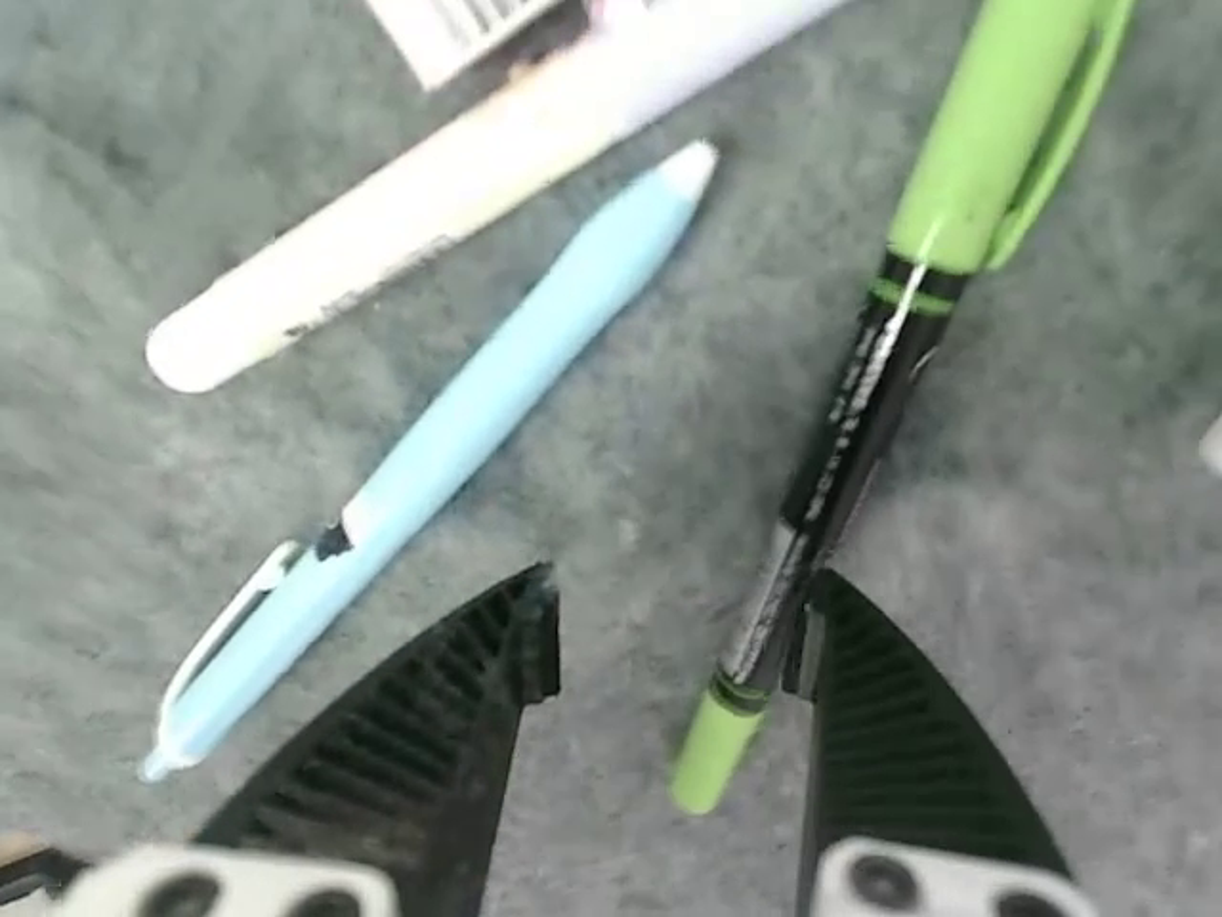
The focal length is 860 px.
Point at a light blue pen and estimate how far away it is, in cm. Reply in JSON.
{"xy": [302, 587], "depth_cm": 13.8}
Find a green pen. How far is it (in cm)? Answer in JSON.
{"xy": [1037, 58], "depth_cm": 9.7}
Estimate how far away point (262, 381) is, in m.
0.129
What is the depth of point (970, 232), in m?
0.105
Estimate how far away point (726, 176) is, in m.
0.113
